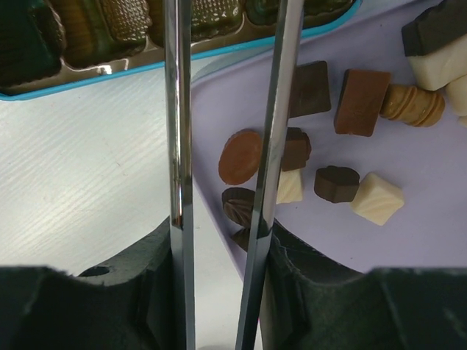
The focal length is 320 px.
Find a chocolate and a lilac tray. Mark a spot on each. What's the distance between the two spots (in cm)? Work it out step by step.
Chocolate: at (364, 88), depth ≈ 16.7 cm
Lilac tray: at (466, 181), depth ≈ 20.1 cm
Offset in the image plane ≈ 9.5 cm
Depth offset = 20.1 - 16.7 = 3.4 cm
Distance = √(offset in the image plane² + depth offset²) = √(9.5² + 3.4²) = 10.1 cm
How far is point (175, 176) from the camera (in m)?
0.085
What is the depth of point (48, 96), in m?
0.210
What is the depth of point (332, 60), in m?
0.175
